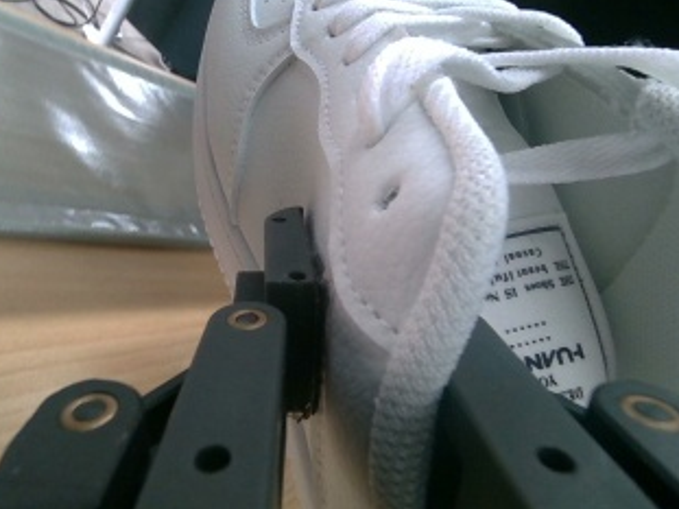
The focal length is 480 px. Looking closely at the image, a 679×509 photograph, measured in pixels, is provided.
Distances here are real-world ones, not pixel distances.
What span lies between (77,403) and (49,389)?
0.639 feet

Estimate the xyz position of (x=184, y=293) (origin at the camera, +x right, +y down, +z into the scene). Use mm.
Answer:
(-111, 28, 330)

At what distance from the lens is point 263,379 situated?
2.44 inches

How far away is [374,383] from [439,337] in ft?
0.043

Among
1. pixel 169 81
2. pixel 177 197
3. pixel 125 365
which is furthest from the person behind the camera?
pixel 169 81

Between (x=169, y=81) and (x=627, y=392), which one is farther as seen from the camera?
(x=169, y=81)

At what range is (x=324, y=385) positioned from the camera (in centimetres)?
8.7

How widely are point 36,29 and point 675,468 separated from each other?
51.9 cm

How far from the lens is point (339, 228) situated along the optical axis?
0.088 meters

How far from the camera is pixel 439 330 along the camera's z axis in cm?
6.9

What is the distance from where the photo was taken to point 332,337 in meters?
0.083

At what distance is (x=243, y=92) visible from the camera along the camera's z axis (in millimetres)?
135

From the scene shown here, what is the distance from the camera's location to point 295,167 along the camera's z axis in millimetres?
113

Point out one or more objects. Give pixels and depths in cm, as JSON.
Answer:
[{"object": "sneaker", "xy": [439, 158], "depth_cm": 8.1}]

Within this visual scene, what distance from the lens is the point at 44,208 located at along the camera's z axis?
0.284 meters

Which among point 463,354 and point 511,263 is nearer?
point 463,354

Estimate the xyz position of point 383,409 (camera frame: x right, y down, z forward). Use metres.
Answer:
(0.006, 0.023, 0.070)
